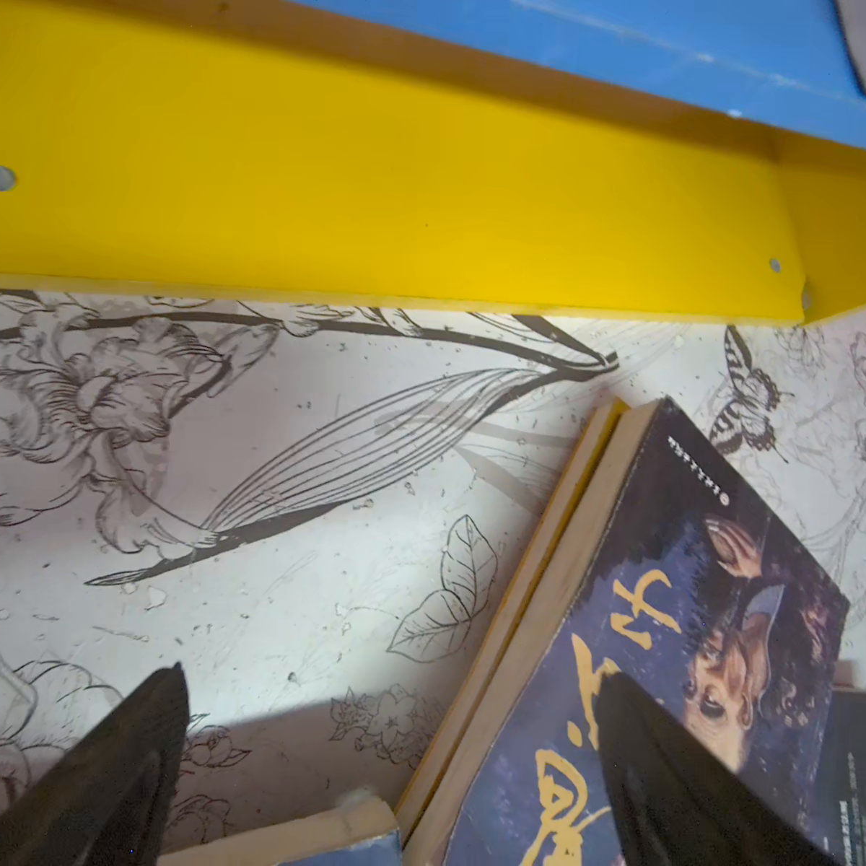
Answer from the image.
Judging by the camera view, is the portrait book located at (700, 571) within 82mm of the gripper's fingertips, straight-line? True or false?
Answer:
false
Which direction, right or left, gets the yellow base strip located at (325, 211) over to the portrait book located at (700, 571)?
Answer:
right
In this photo, which way must the yellow base strip located at (325, 211) travel vertically to reach the portrait book located at (700, 571): up or down?
Answer:
down
Moving 350mm along the pointing direction, do the gripper's fingertips overshoot the yellow base strip located at (325, 211)? True or false?
Answer:
true
